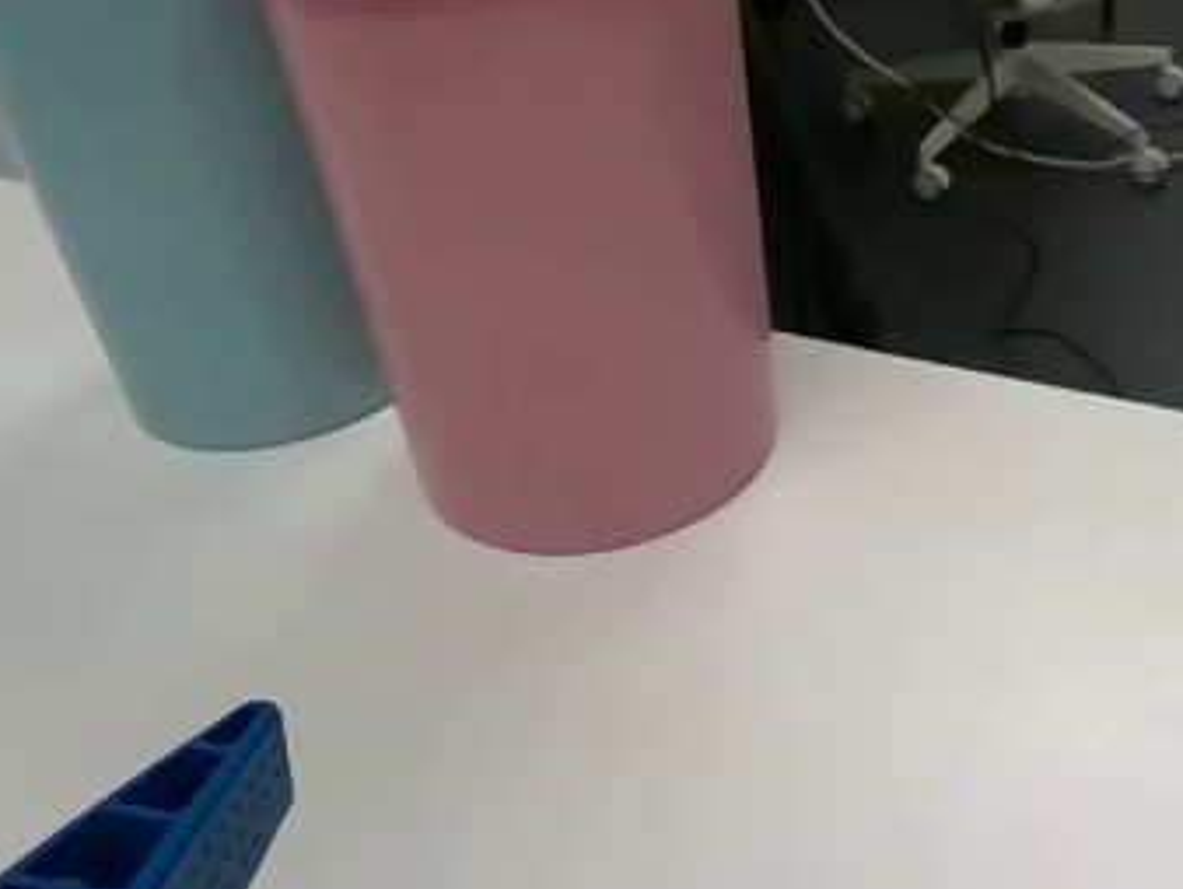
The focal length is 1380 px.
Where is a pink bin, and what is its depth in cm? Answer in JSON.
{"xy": [530, 138], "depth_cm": 41.9}
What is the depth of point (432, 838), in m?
0.41
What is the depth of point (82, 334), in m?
0.69
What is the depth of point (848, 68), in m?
3.12
